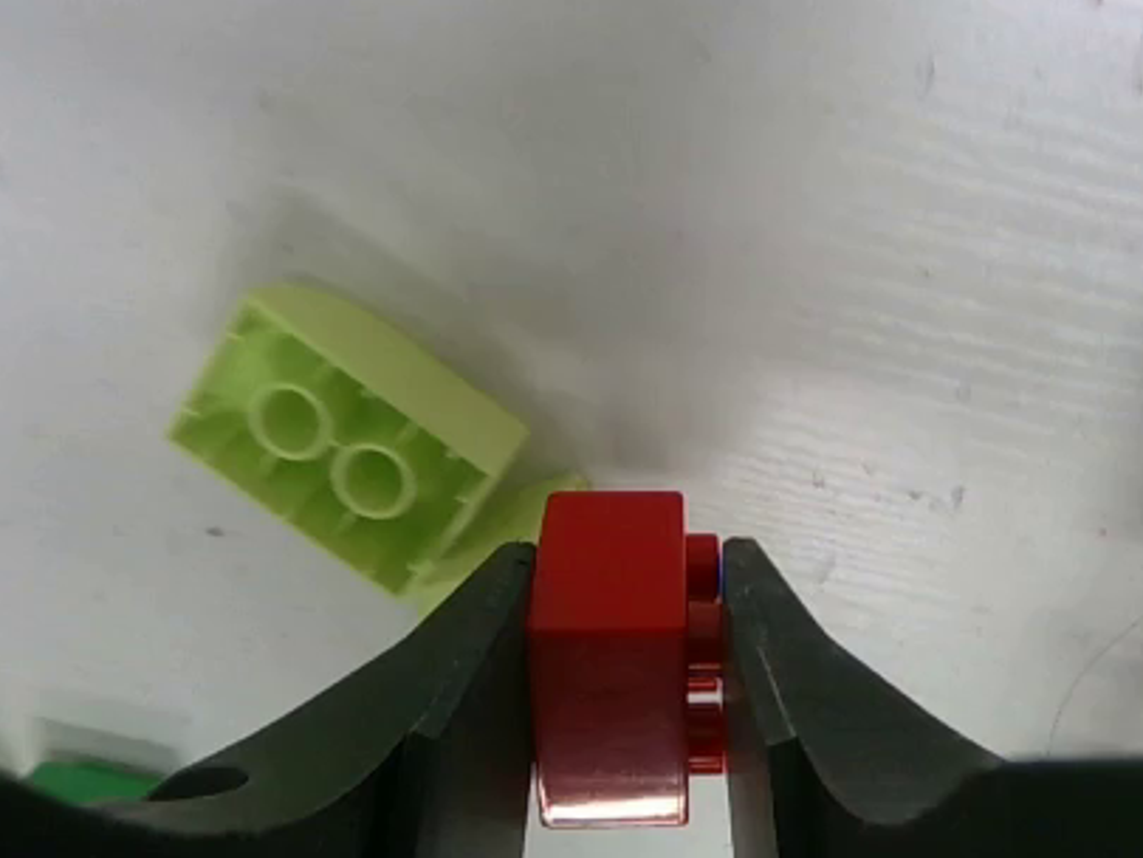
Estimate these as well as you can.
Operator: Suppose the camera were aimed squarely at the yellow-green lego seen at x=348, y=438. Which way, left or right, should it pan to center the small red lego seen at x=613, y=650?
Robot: right
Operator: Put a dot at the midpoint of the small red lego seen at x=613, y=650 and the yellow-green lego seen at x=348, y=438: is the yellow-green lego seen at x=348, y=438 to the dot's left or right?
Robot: left
